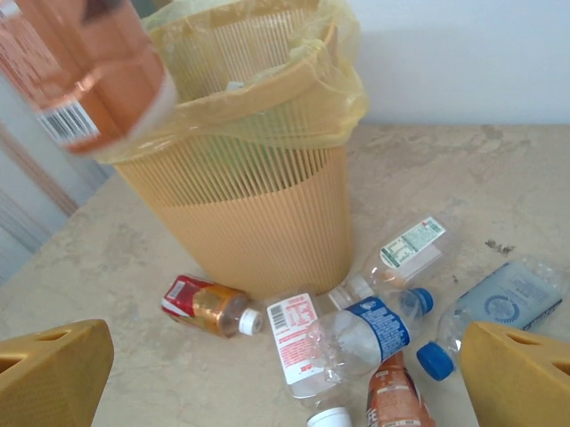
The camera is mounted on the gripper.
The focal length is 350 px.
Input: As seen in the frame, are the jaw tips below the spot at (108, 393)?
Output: No.
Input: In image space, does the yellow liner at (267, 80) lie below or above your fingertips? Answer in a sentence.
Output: In the frame, the yellow liner at (267, 80) is above the fingertips.
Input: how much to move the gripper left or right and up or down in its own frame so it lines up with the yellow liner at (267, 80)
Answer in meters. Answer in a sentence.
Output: In the end effector's frame, pointing the fingers straight at the yellow liner at (267, 80) calls for a shift of 0.01 meters to the left and 0.05 meters up.
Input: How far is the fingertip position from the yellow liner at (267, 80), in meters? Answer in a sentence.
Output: The yellow liner at (267, 80) lies roughly 0.18 meters from the fingertips.
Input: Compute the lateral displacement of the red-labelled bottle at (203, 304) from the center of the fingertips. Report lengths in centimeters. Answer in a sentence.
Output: Compared with the fingertips, the red-labelled bottle at (203, 304) sits off to the side by 10 centimeters to the left.
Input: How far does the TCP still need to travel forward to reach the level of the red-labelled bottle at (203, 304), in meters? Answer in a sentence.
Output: The forward distance from the fingertips along the gripper's axis to the red-labelled bottle at (203, 304) is 0.26 meters.
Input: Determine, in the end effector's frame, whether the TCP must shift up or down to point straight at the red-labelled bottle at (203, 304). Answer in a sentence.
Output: In the end effector's frame, the vertical direction toward the red-labelled bottle at (203, 304) is down.
